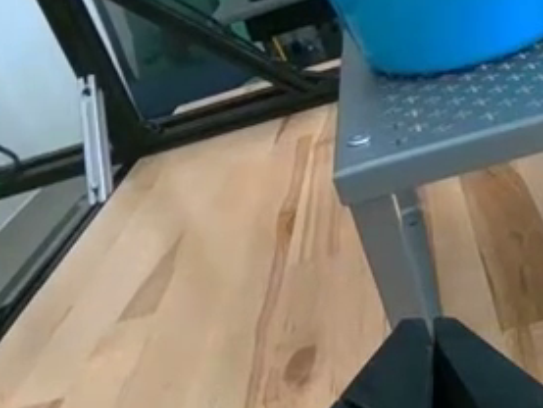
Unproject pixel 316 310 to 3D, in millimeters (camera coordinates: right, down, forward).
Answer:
(29, 66, 392)

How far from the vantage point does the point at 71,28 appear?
0.741m

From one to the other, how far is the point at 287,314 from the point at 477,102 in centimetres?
21.5

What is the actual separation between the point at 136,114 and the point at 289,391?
0.524 metres

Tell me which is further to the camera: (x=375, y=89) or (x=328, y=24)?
(x=328, y=24)

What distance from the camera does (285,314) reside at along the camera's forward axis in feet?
1.314

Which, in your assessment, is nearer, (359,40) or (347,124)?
(347,124)

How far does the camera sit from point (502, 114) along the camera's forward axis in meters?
0.208

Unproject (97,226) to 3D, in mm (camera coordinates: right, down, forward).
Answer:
(-168, 23, 660)

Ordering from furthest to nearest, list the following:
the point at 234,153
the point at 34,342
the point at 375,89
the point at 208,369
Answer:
the point at 234,153, the point at 34,342, the point at 208,369, the point at 375,89

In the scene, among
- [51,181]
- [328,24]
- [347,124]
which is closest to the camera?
[347,124]

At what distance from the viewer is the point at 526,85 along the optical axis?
222 mm

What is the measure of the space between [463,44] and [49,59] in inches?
117.12

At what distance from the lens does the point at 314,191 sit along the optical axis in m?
0.551

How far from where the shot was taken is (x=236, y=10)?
114.7cm

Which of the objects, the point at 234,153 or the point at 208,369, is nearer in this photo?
the point at 208,369

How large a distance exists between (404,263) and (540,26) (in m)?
0.111

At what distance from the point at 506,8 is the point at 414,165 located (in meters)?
0.075

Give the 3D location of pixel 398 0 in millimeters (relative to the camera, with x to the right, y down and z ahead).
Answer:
(49, -78, 244)

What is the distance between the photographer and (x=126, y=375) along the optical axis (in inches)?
16.01

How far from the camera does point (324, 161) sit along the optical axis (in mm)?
603

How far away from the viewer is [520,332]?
0.305 m
